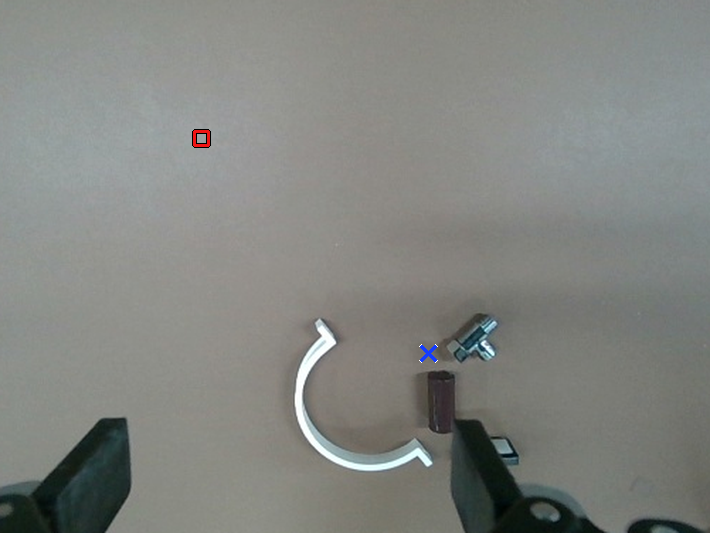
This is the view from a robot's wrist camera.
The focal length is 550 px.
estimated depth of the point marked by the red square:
56 centimeters
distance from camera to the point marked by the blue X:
62 centimeters
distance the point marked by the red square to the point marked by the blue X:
34 centimeters
